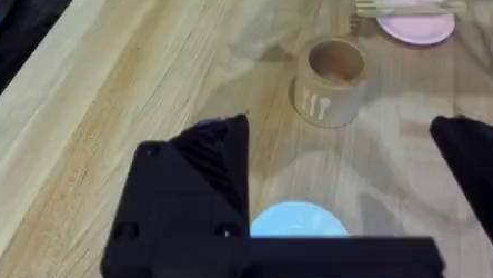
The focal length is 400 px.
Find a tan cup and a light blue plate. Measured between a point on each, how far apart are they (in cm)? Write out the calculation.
Tan cup: pixel (332, 65), depth: about 34.9 cm
Light blue plate: pixel (294, 218), depth: about 30.0 cm
Gap across the image: about 12.3 cm
Depth gap = 34.9 - 30.0 = 4.9 cm
Straight-line distance = sqrt(gap across the image^2 + depth gap^2) = sqrt(12.3^2 + 4.9^2) = 13.2 cm
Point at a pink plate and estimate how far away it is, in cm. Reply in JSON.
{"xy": [425, 29], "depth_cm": 41.3}
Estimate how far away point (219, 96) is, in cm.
37.6
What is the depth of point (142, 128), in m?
0.36
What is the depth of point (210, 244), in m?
0.10
